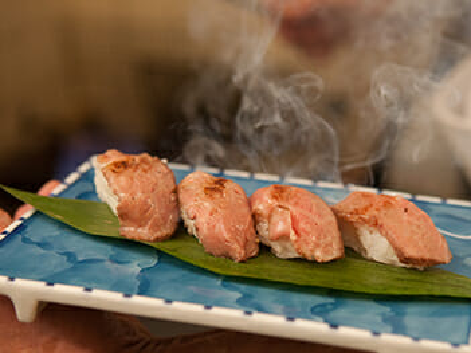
| gripper opening for the seared sushi nigiri located at (391, 231) (millimetres) | 31 |
| camera-to-seared sushi nigiri located at (391, 231) distance (millimetres) | 450 |
